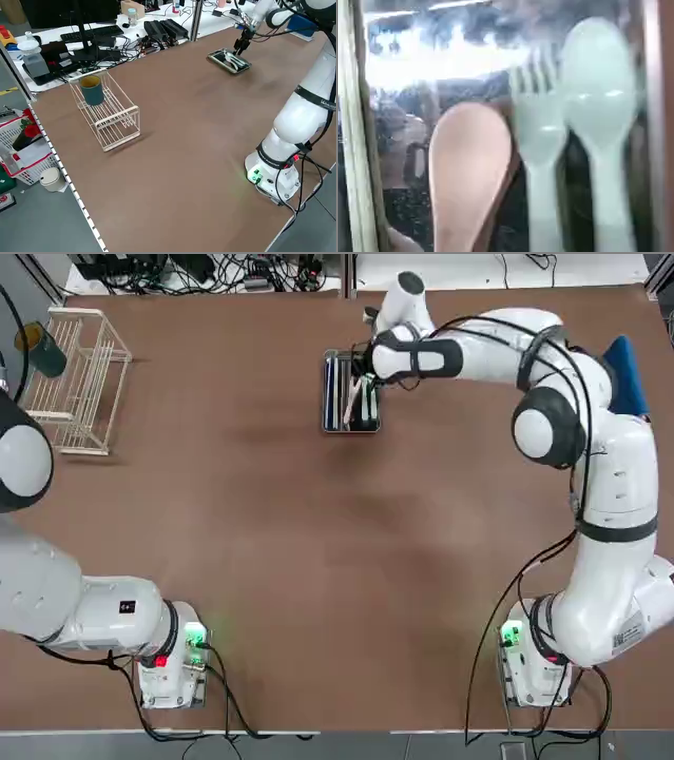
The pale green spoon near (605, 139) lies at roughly 19 cm from the camera.
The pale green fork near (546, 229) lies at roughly 21 cm from the camera.
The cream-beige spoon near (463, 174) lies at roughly 19 cm from the camera.
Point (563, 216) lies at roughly 21 cm from the camera.
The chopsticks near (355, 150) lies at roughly 24 cm from the camera.
